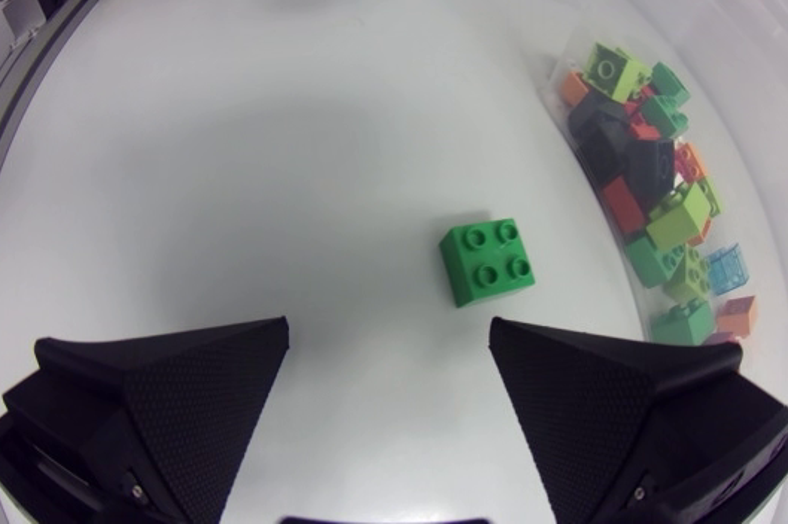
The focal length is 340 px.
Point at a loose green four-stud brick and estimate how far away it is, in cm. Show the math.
Location: (489, 262)
Edge pixels: (473, 223), (496, 296)
Size in pixels = √((496 - 473)² + (296 - 223)²) = 77 px
Physical size ≈ 3.1 cm
Depth = focal length · physical size / size in pixels = 340 · 3.1 / 77 = 13.7 cm
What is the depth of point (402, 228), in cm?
15.6
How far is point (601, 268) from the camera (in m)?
0.167
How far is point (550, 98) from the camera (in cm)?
20.2
